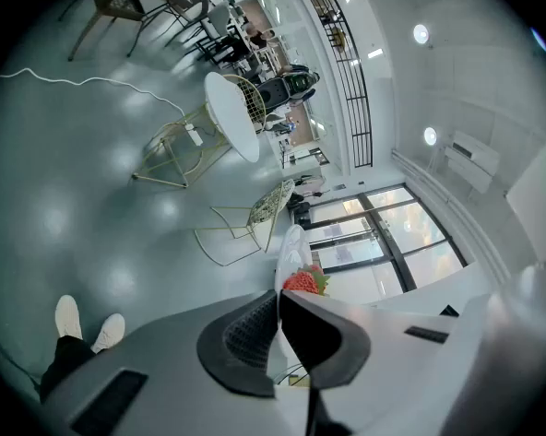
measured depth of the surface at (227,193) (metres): 1.54
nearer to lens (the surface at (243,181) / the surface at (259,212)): surface at (259,212)
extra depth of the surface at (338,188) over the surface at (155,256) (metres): 4.17
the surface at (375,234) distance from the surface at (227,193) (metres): 3.99
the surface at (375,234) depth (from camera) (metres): 3.41
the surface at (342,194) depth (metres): 4.65
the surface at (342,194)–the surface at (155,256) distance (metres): 5.20
